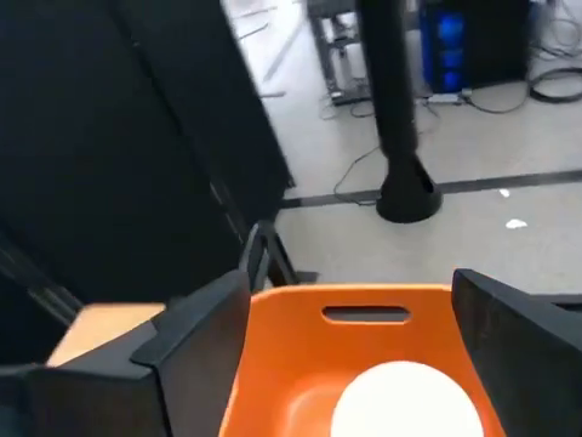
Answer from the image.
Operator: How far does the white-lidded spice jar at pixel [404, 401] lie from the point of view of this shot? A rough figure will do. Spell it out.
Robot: twelve centimetres
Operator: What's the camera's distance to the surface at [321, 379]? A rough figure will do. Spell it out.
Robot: twenty-four centimetres
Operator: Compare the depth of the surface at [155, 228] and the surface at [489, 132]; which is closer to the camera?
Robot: the surface at [155, 228]
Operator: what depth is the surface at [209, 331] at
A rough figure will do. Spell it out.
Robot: eight centimetres
